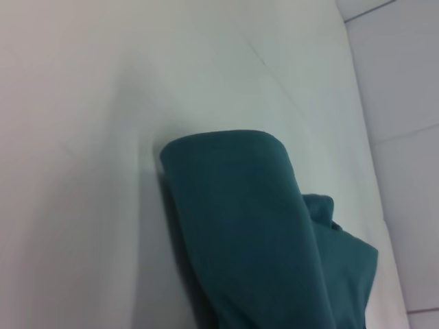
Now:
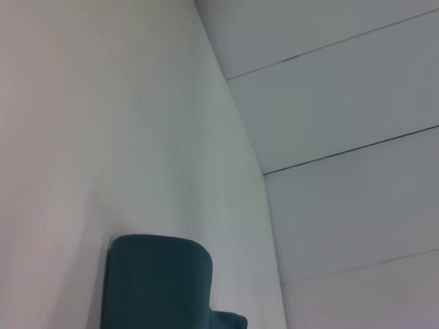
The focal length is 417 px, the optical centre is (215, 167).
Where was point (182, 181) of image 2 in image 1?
[239, 45]
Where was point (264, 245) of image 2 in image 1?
[349, 105]
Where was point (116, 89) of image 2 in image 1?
out of view
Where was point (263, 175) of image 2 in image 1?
[345, 22]
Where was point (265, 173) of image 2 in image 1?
[347, 19]
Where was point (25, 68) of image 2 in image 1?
out of view
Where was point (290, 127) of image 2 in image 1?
out of view
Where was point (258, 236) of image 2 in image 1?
[341, 96]
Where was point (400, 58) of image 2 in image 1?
out of view
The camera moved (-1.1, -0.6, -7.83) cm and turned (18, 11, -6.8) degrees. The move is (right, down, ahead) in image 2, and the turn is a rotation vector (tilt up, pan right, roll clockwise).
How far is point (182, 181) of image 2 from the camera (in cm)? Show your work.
In image 1: (239, 45)
Lens distortion: small
Corrected for the turn = (239, 45) rotated by (-18, -11, 6.8) degrees = (165, 178)
Shift in x = 165 - 182 = -17 px
Pixels from centre = 165 - 215 = -50 px
Depth = (focal length × move right - pixels from centre × move ahead) / shift = (417 × (-1.1) - (-50) × (-7.83)) / (-17) = (-458.7 - 391.5) / (-17) = -850.2 / (-17) = 50.0 cm
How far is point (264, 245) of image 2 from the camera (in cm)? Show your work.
In image 1: (349, 105)
Lens distortion: small
Corrected for the turn = (349, 105) rotated by (-18, -11, 6.8) degrees = (264, 248)
Shift in y = 248 - 245 = 3 px, too small to triangulate
Depth ≈ 99.9 cm
